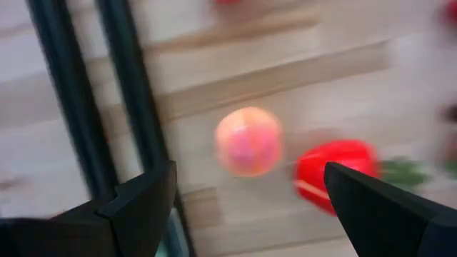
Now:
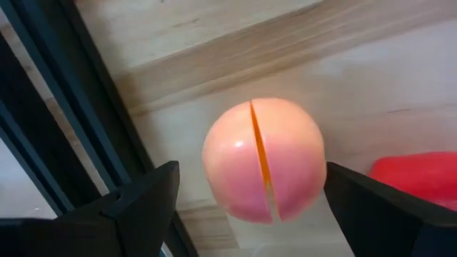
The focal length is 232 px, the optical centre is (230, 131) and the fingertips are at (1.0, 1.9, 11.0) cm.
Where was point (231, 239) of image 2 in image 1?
[218, 217]
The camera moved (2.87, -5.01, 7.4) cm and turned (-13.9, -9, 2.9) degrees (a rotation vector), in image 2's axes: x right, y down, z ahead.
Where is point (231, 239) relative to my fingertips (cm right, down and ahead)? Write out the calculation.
Same point in image 1: (218, 217)
Lens distortion: small
With the camera's turn undone = (218, 217) rotated by (13.9, 9, -2.9) degrees = (257, 157)
Parallax in y = 157 − 239 = -82 px
Pixels from centre = 157 − 131 = 26 px
Depth = (focal length × move down − pixels from centre × move ahead) / parallax = (232 × (-5.01) − 26 × 7.4) / (-82) = (-1162.32 − 192.4) / (-82) = -1354.72 / (-82) = 16.5 cm
Right of the camera = (x − centre x) × depth / focal length = (231 − 230) × 16.5 / 232 = 0.1 cm
Down from the camera = (y − centre y) × depth / focal length = (239 − 131) × 16.5 / 232 = 7.7 cm
From the fingertips = (right, down, depth) − fingertips = (0.1, 7.7, 16.5) − (1.0, 1.9, 11.0) = (-0.9, 5.8, 5.5) cm
Between the fingers? no
